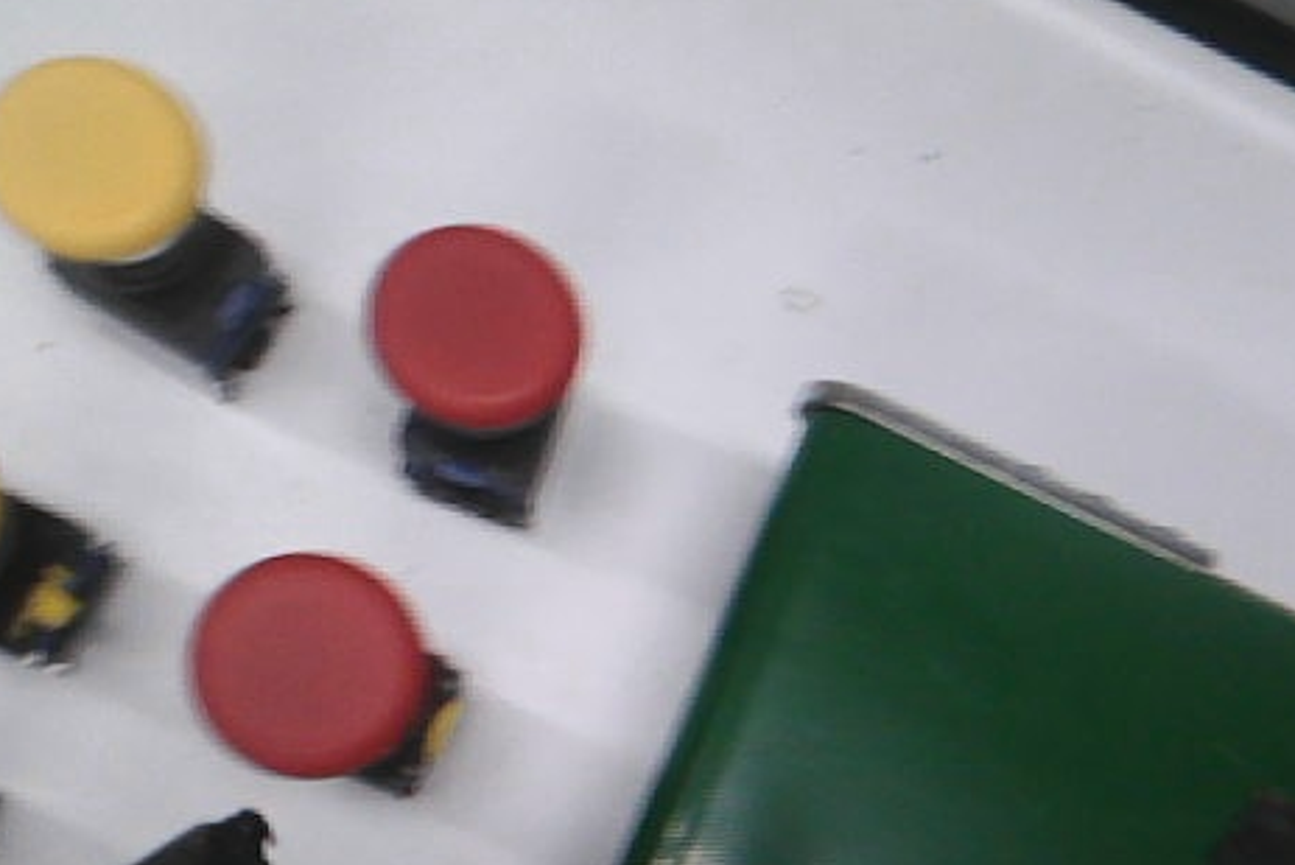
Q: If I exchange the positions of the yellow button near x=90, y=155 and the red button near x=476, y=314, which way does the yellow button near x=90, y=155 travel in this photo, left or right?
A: right
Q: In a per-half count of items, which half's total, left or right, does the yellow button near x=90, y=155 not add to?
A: right
